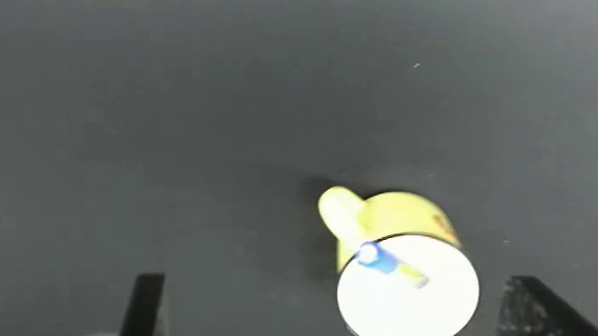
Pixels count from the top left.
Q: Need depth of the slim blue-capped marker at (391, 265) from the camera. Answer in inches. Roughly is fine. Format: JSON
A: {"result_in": 16}
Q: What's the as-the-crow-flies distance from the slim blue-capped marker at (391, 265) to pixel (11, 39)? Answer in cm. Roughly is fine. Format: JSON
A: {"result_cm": 33}
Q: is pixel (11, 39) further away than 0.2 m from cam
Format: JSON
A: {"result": true}
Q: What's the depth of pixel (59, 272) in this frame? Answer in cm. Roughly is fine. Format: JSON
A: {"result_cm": 53}
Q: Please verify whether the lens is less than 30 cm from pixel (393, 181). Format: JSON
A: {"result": false}
